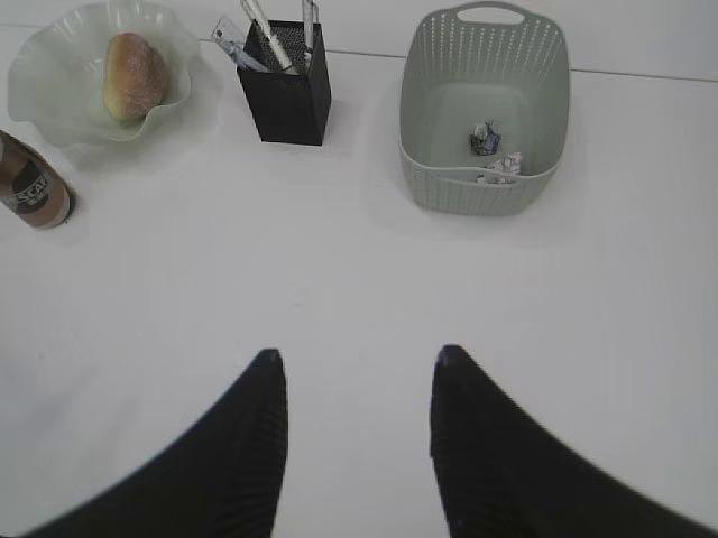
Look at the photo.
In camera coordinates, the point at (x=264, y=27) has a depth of 0.555 m.
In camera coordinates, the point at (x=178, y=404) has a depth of 0.502 m.
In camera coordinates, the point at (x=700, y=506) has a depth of 0.433 m.
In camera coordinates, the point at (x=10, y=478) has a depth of 0.484 m.
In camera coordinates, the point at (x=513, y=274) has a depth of 0.536 m.
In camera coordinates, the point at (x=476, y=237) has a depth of 0.558 m.
